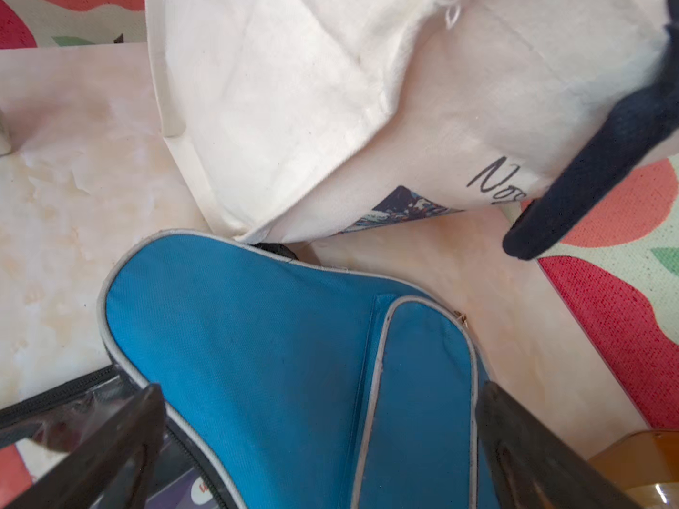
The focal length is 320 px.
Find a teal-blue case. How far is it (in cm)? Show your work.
Pixel: (279, 350)
Opposite edges: (123, 373), (484, 373)
Size in pixels = 484 - 123 = 361 px
Real size ~ 23.2 cm
Distance = focal length * real size / size in pixels = 320 * 23.2 / 361 = 20.6 cm
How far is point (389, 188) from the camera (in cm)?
16.2
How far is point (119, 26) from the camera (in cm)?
35.5
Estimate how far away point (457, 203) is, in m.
0.176
